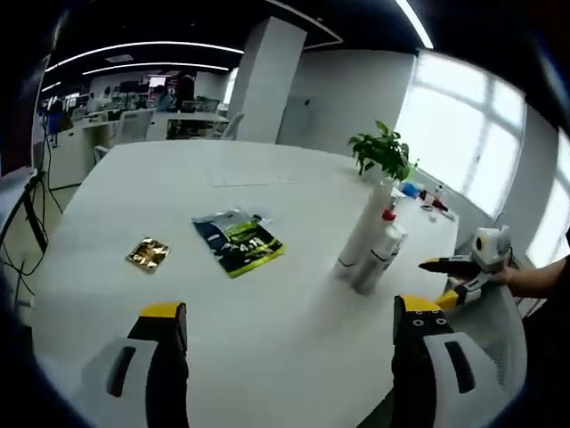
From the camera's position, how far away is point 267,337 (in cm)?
19.3

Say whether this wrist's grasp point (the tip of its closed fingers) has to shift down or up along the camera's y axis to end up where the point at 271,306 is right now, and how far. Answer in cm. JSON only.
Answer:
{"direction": "down", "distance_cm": 7.7}

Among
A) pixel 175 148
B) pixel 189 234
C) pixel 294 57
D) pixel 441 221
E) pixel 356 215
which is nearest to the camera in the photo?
pixel 189 234

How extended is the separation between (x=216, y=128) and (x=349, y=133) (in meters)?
2.131

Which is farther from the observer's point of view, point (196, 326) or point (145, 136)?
point (145, 136)

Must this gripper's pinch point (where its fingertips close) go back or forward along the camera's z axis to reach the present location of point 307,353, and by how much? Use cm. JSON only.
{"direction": "forward", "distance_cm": 5.9}

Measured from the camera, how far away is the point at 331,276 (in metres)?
0.311

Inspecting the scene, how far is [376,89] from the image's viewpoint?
2099 mm

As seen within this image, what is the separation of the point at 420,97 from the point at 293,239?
8.727 feet

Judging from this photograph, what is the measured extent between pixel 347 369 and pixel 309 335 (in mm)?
72

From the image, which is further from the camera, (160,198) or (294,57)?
(294,57)

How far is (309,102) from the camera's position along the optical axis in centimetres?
306.7

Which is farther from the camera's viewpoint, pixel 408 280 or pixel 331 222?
pixel 331 222

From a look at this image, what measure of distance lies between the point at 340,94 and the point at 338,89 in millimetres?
104

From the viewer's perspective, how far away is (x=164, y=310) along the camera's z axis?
75 millimetres

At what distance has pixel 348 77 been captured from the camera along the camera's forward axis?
2368 mm

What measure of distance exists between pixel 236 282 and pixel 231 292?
0.069 ft

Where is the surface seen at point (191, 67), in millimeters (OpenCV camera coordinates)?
(-2893, -4350, 3777)

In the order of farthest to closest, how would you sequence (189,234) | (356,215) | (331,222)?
1. (356,215)
2. (331,222)
3. (189,234)

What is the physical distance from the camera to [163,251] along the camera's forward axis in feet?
0.829

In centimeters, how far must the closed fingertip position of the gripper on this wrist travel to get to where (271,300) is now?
14.1

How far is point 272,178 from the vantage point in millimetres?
639

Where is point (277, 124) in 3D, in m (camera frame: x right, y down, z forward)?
(-0.193, -1.513, 2.961)

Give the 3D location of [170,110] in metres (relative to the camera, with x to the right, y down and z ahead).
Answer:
(-2.068, -1.799, 2.443)

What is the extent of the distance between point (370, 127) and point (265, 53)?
1936mm

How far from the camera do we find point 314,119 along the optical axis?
302.5cm

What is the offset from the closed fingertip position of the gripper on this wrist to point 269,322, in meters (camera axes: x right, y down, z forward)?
(-0.022, 0.090, 0.088)
